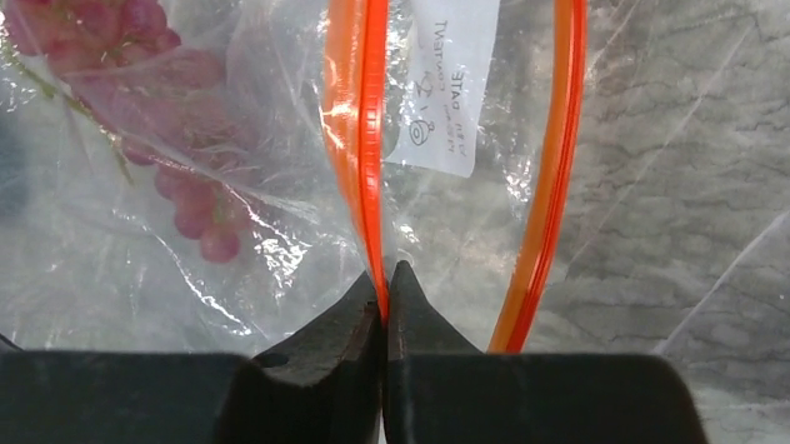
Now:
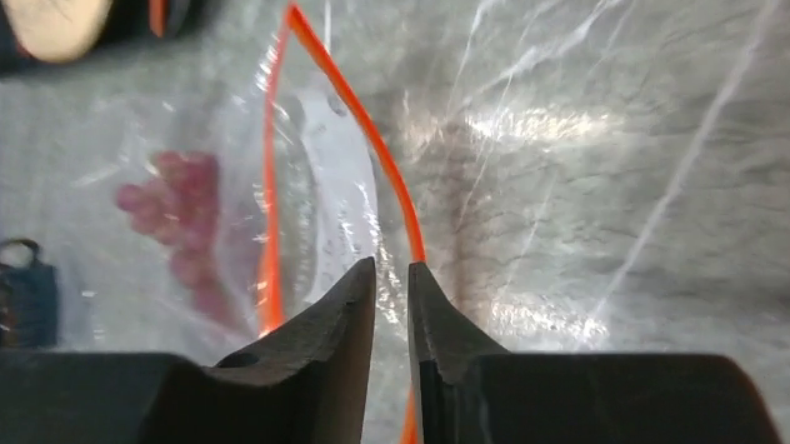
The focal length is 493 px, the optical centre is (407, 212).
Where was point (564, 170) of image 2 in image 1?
[763, 24]
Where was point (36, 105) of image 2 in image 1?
out of view
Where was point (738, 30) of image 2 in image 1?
out of view
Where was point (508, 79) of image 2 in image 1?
out of view
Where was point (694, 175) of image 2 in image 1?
out of view
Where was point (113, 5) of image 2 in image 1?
out of view
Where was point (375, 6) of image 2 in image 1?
out of view
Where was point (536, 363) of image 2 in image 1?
on the gripper
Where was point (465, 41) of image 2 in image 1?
out of view
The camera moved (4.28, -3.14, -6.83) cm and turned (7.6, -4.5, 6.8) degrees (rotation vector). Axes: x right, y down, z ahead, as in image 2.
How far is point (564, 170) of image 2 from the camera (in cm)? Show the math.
In image 1: (763, 24)
Lens distortion: small
With the camera's turn undone = (763, 24) rotated by (-7.6, 4.5, -6.8) degrees = (785, 44)
Disparity in x = 785 − 564 = 221 px
Pixels from centre = 785 − 407 = 378 px
Depth = (focal length × move right − pixels from centre × move ahead) ÷ disparity = (493 × 4.28 − 378 × (-6.83)) ÷ 221 = (2110.04 − (-2581.74)) ÷ 221 = 4691.78 ÷ 221 = 21.2 cm
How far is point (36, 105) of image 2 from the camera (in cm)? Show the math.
In image 1: out of view, so can't triangulate
Depth by eye ≈ 48.4 cm
